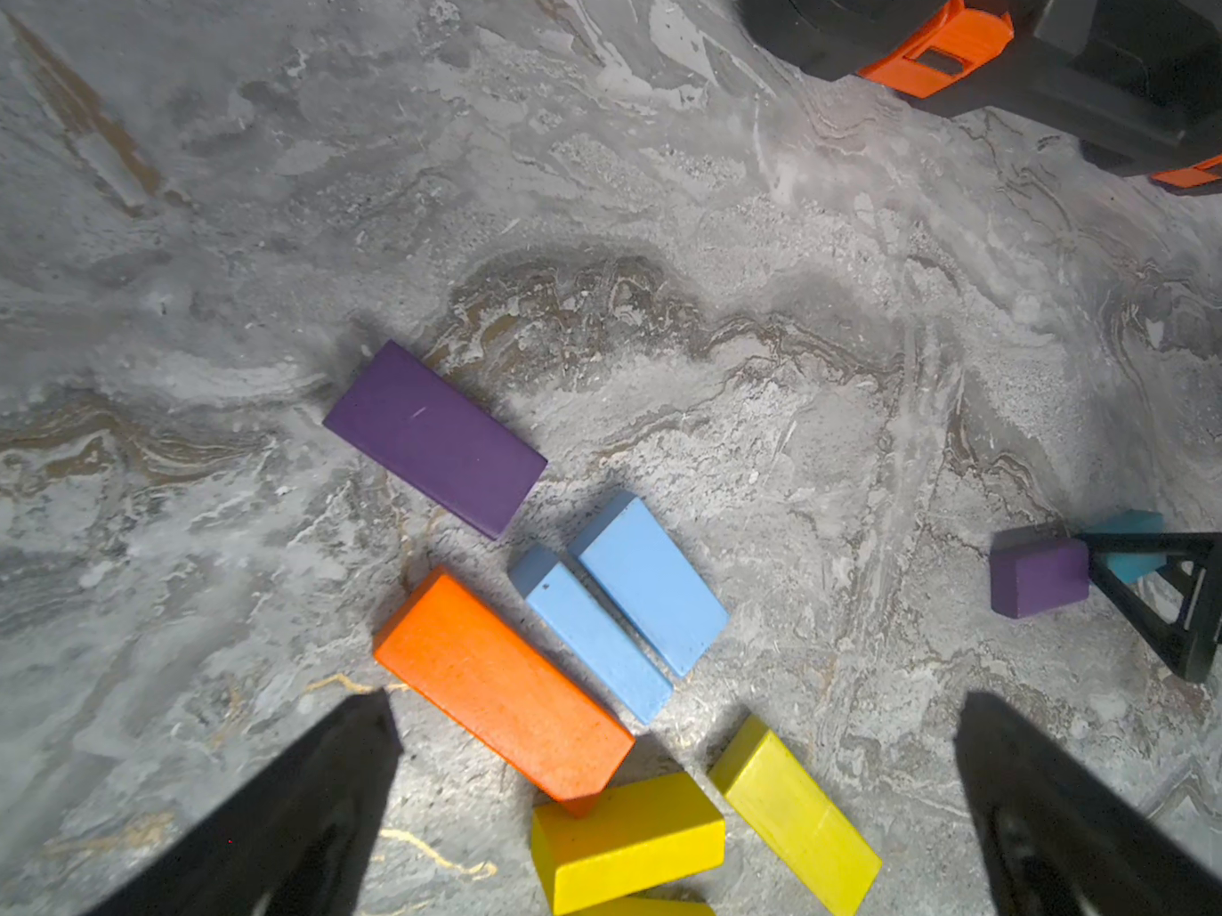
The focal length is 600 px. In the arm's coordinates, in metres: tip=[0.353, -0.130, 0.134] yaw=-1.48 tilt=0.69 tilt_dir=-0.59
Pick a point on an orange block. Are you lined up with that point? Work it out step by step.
Orange block: at (448, 645)
Where the gripper would land if lowered straight down: (532, 589)
Gap right in the image ≈ -0.023 m
Gap up in the image ≈ -0.016 m
Image right, in the arm's axes = (cos(yaw), sin(yaw)) = (cos(-1.48), sin(-1.48)) = (0.091, -0.996)
Image up, in the arm's axes = (-sin(yaw), cos(yaw)) = (0.996, 0.091)
Move = gap right × image right + gap up × image up = -0.023 × (0.091, -0.996) + (-0.016) × (0.996, 0.091) = (-0.018, 0.021) m
New position = tip + move = (0.353, -0.130) + (-0.018, 0.021) = (0.335, -0.109) m
Distance to move = √((-0.018)² + 0.021²) = 0.028 m
Lined up (within 0.02 m)? 0.028 ≥ 0.02, so no
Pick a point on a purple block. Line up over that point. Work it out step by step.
Purple block: at (406, 418)
Where the gripper would land if lowered straight down: (532, 589)
Gap right in the image ≈ -0.035 m
Gap up in the image ≈ 0.047 m
Image right, in the arm's axes = (cos(yaw), sin(yaw)) = (cos(-1.48), sin(-1.48)) = (0.091, -0.996)
Image up, in the arm's axes = (-sin(yaw), cos(yaw)) = (0.996, 0.091)
Move = gap right × image right + gap up × image up = -0.035 × (0.091, -0.996) + 0.047 × (0.996, 0.091) = (0.044, 0.039) m
New position = tip + move = (0.353, -0.130) + (0.044, 0.039) = (0.397, -0.091) m
Distance to move = √(0.044² + 0.039²) = 0.059 m
Already lined up (within 0.02 m)? 0.059 ≥ 0.02, so no
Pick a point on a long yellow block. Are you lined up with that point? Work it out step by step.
Long yellow block: at (762, 779)
Where the gripper would land if lowered straight down: (532, 589)
Gap right in the image ≈ 0.093 m
Gap up in the image ≈ -0.083 m
Image right, in the arm's axes = (cos(yaw), sin(yaw)) = (cos(-1.48), sin(-1.48)) = (0.091, -0.996)
Image up, in the arm's axes = (-sin(yaw), cos(yaw)) = (0.996, 0.091)
Move = gap right × image right + gap up × image up = 0.093 × (0.091, -0.996) + (-0.083) × (0.996, 0.091) = (-0.074, -0.100) m
New position = tip + move = (0.353, -0.130) + (-0.074, -0.100) = (0.279, -0.230) m
Distance to move = √((-0.074)² + (-0.100)²) = 0.124 m
Lined up (within 0.02 m)? 0.124 ≥ 0.02, so no
